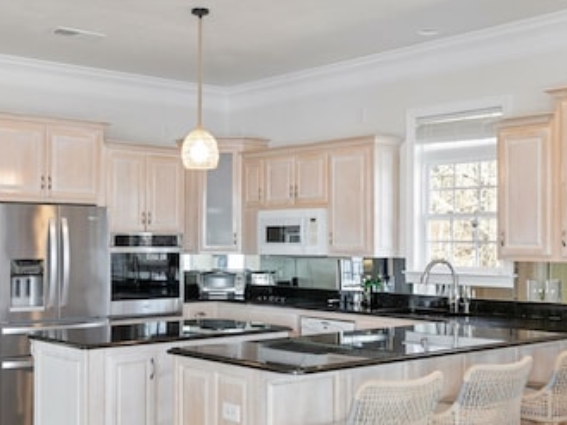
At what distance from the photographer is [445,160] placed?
628cm

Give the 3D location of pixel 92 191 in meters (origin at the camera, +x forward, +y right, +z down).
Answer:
(6.39, -1.48, -0.16)

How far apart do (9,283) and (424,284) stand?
306 cm

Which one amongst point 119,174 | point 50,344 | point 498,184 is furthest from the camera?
point 119,174

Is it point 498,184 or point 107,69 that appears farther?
point 107,69

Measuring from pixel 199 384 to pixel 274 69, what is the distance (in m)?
3.98

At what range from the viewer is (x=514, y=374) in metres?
3.65

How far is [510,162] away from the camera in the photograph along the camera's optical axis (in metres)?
5.44

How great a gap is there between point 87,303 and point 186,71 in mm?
2189

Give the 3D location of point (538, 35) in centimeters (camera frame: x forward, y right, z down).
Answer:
(567, 167, -116)

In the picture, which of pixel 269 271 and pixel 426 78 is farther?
pixel 269 271

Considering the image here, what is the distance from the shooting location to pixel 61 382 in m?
4.45

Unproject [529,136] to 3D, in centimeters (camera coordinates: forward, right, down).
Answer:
(536, 153, -47)

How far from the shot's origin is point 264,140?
7520 mm

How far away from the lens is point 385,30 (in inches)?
229

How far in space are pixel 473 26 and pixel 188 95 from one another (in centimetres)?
292

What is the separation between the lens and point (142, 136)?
739 centimetres

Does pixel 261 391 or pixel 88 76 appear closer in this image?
pixel 261 391

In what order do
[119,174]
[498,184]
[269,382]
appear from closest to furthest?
[269,382]
[498,184]
[119,174]

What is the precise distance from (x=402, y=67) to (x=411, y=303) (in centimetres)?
181

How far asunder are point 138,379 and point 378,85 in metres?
3.33

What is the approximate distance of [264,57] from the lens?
6638mm

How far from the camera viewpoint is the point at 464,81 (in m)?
6.13
